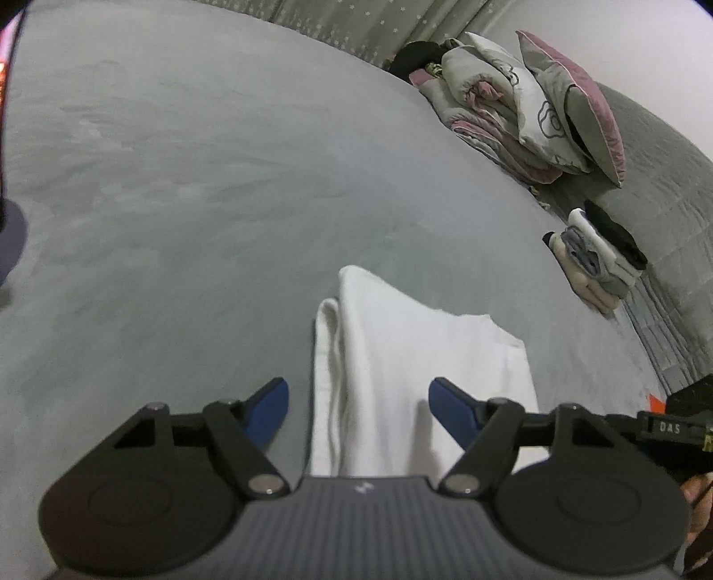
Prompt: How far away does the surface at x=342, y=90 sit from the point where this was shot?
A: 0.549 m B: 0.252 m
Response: A: 0.549 m

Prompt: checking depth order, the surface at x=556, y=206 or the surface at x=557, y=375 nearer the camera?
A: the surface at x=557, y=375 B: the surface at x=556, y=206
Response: A: the surface at x=557, y=375

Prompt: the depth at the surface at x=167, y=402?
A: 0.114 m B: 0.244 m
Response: A: 0.114 m

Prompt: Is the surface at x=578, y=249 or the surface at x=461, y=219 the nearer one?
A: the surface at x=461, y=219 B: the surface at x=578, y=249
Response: A: the surface at x=461, y=219

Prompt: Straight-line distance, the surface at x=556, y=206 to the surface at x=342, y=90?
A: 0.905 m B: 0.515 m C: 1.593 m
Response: A: 0.905 m

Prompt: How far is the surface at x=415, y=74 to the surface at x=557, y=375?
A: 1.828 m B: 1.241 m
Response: A: 1.828 m

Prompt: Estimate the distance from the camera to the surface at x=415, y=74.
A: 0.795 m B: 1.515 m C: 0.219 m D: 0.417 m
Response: B: 1.515 m

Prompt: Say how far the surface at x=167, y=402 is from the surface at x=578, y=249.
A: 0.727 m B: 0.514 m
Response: A: 0.727 m

